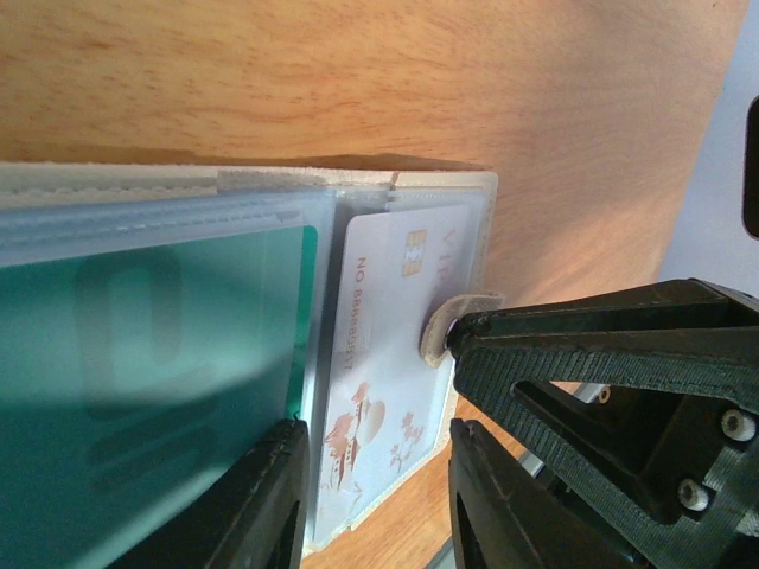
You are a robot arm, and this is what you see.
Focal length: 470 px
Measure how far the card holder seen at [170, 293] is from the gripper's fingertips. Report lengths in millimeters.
54 millimeters
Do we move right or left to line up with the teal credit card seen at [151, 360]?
Left
